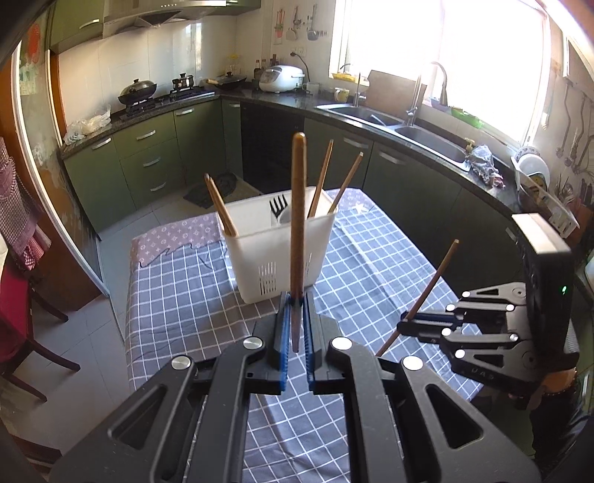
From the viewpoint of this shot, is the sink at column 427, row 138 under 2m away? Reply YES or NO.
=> YES
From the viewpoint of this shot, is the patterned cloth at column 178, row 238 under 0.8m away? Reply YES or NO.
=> YES
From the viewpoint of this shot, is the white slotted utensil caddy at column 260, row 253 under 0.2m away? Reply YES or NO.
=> NO
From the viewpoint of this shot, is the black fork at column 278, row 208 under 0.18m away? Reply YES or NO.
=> NO
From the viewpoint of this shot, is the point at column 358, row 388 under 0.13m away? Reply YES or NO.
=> YES
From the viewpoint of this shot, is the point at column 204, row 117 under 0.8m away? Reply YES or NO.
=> NO
